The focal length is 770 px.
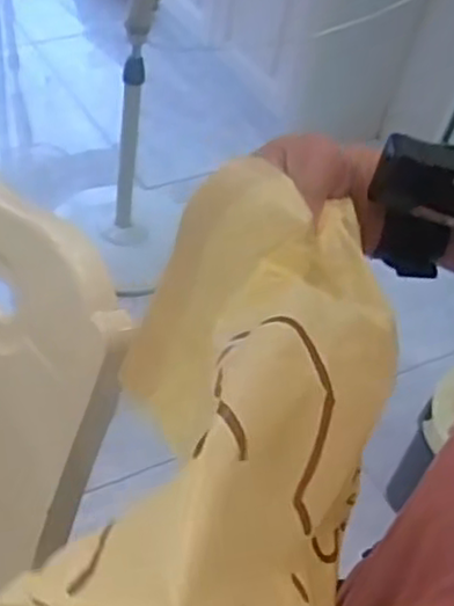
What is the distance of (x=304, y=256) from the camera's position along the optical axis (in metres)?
0.321

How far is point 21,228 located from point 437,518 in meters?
0.399

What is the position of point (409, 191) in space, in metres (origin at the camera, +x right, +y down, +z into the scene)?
(0.088, -0.052, 0.407)

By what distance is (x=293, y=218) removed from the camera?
32.4cm

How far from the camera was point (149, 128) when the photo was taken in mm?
2259

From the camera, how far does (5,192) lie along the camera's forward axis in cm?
56.7

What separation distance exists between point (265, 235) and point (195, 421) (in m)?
0.098

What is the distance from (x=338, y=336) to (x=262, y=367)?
0.168 feet

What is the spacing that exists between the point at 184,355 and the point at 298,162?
10.9 centimetres

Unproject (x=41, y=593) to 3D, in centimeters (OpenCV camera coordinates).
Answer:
(-5.7, 8.9, 22.1)

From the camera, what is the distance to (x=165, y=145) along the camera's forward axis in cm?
229.6

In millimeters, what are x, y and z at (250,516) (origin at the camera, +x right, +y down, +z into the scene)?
(8, 69, 245)

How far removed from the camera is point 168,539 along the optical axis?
21.5cm

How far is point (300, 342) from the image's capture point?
0.279 metres

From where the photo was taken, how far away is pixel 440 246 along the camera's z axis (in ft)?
1.487

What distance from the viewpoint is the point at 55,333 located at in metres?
0.564

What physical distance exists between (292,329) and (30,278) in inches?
13.06
